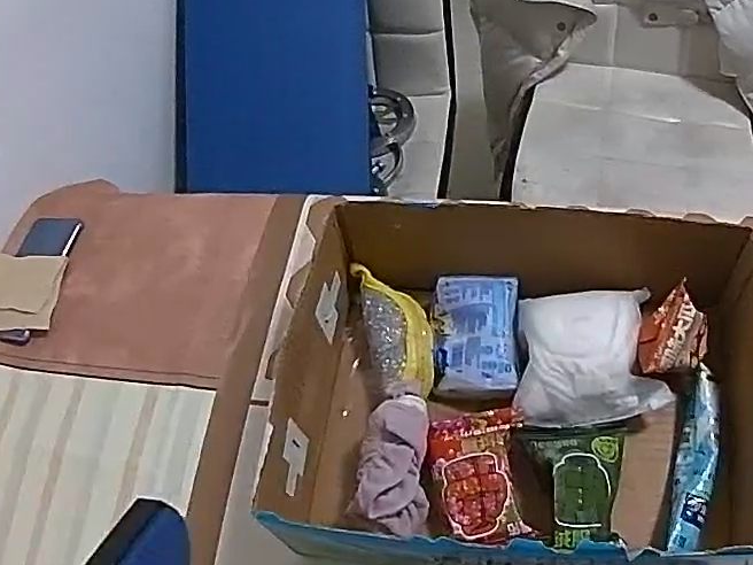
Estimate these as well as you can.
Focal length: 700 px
Operator: When shrinking the frame from the left edge only, which survives the crop longest, the blue pack or the phone?
[A] the phone
[B] the blue pack
Robot: B
Operator: If the phone is to end up where the blue pack is now, must it go left or right in the camera view?
[A] left
[B] right
Robot: B
Operator: Say someone nudges the green packet at pixel [582, 485] straight toward the middle of the picture. Would it slide left or right?
[A] left
[B] right
Robot: A
Operator: If the white bag at pixel [576, 353] were pushed sideways toward the image's middle, would it go left or right?
[A] left
[B] right
Robot: A
Operator: Pulling a blind down over this picture from the top, which disappears first: the green packet at pixel [582, 485] or the phone?
[A] the phone
[B] the green packet
Robot: A
